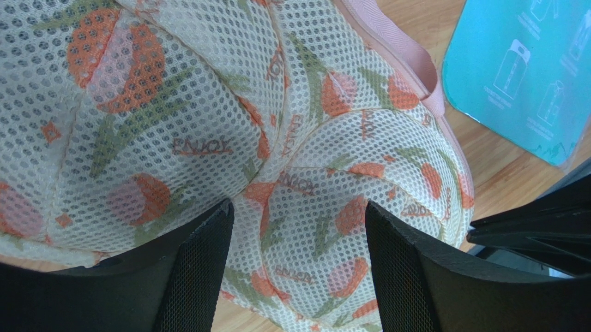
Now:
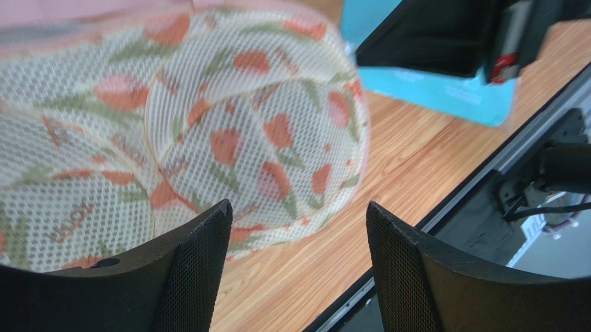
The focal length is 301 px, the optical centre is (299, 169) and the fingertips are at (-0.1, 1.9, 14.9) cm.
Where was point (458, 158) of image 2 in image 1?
[516, 193]
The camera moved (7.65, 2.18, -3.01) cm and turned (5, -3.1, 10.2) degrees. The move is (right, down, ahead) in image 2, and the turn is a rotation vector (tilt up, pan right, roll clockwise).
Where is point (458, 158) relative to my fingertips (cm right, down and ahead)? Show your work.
In image 1: (516, 193)
Lens distortion: small
With the camera's turn undone = (516, 193) rotated by (-5, 3.1, -10.2) degrees = (546, 179)
Parallax in x = 546 − 458 = 88 px
Pixels from centre = 546 − 299 = 247 px
Depth = (focal length × move right − pixels from centre × move ahead) / parallax = (301 × 7.65 − 247 × (-3.01)) / 88 = (2302.65 − (-743.47)) / 88 = 3046.12 / 88 = 34.6 cm
Right of the camera ≈ 18.5 cm
Down from the camera ≈ -1.2 cm
From the fingertips = (right, down, depth) − fingertips = (18.5, -1.2, 34.6) − (-0.1, 1.9, 14.9) = (18.6, -3.1, 19.7) cm
If I closed now, would that point be between the fingertips? no
